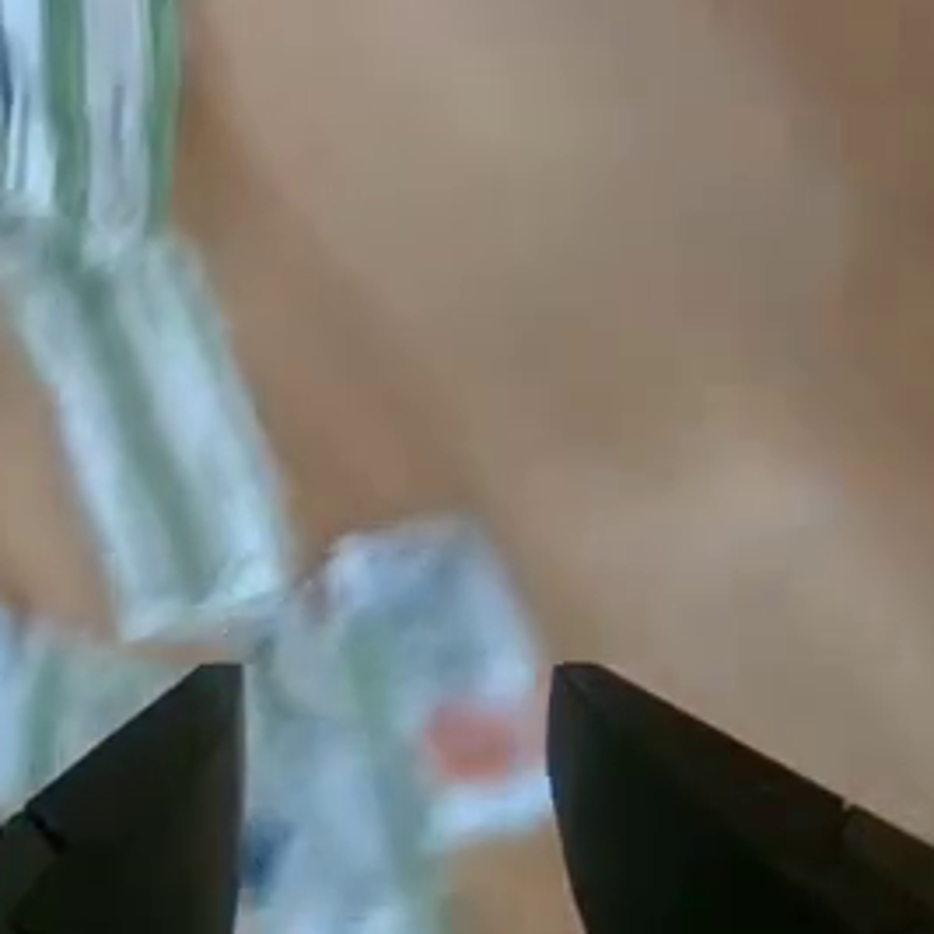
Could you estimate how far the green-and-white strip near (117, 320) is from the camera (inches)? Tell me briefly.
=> The green-and-white strip near (117, 320) appears at a camera distance of 8.6 inches.
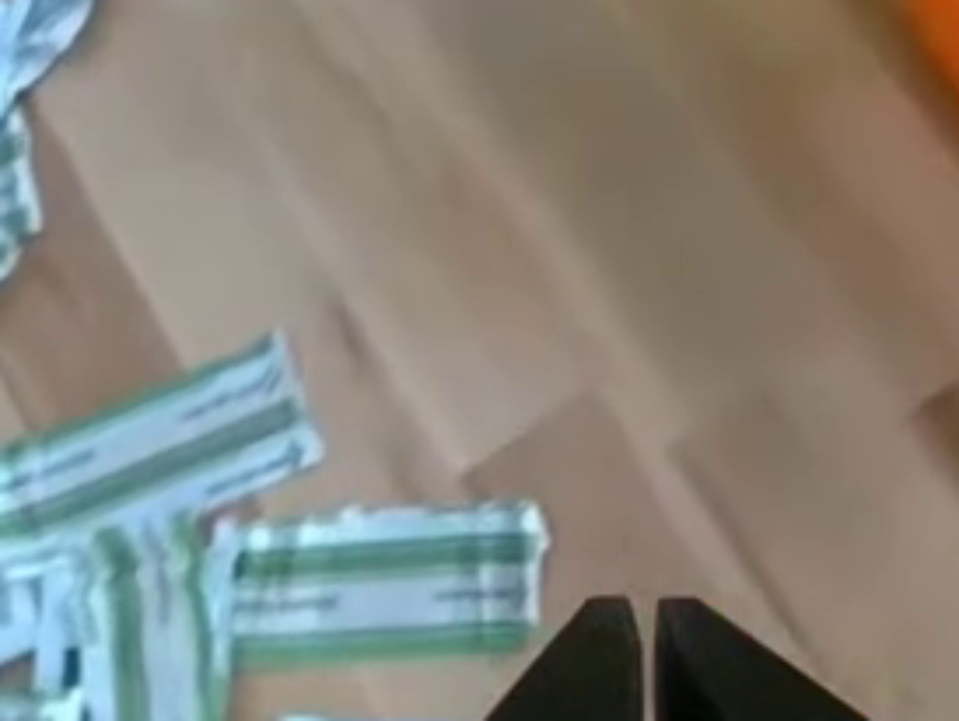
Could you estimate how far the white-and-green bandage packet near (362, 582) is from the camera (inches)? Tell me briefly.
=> The white-and-green bandage packet near (362, 582) appears at a camera distance of 10.4 inches.
